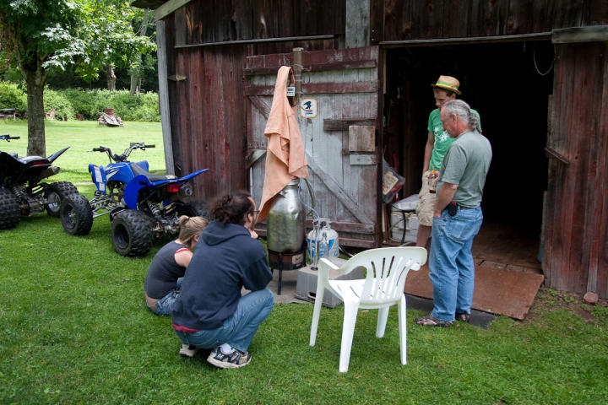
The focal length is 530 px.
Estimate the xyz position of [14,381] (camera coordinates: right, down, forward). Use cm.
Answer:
(-171, 106, 313)

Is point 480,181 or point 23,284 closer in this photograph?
point 480,181

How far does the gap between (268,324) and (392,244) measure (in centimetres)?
236

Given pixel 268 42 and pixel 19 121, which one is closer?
pixel 268 42

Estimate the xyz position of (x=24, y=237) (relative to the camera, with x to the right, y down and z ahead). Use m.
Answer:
(-3.32, 0.42, 6.30)

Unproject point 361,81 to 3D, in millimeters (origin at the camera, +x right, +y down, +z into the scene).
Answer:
(594, -1264, 5531)

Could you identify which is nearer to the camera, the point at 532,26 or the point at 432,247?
the point at 432,247

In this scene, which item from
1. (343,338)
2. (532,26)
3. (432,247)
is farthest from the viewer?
(532,26)

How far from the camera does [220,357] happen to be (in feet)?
10.7

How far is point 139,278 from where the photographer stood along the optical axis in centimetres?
503

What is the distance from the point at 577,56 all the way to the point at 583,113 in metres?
0.48

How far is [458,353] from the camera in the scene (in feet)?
11.7

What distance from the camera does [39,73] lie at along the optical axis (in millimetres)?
10727

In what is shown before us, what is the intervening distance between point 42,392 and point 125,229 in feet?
8.86

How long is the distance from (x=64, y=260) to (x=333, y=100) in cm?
329

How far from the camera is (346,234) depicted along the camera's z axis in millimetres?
5957

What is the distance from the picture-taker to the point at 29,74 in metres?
10.7

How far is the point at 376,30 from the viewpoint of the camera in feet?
17.9

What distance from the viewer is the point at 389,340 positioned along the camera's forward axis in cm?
376

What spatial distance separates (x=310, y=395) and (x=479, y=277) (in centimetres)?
253

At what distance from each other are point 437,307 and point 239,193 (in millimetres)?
1768

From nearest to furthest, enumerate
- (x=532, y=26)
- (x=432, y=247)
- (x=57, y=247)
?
(x=432, y=247), (x=532, y=26), (x=57, y=247)

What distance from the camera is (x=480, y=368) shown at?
3.36 meters
